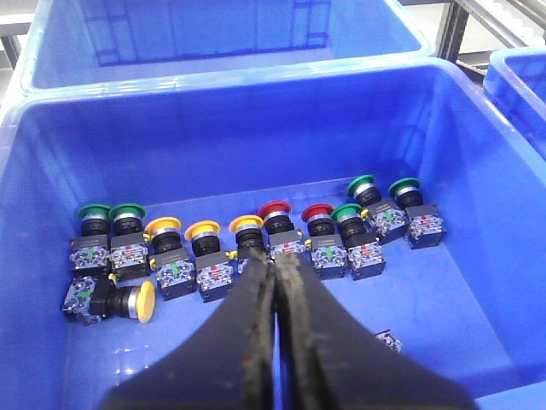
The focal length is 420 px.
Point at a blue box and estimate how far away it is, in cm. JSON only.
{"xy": [84, 42], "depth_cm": 61.3}
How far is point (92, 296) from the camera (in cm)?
38.6
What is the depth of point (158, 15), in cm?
65.4
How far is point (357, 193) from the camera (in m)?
0.486
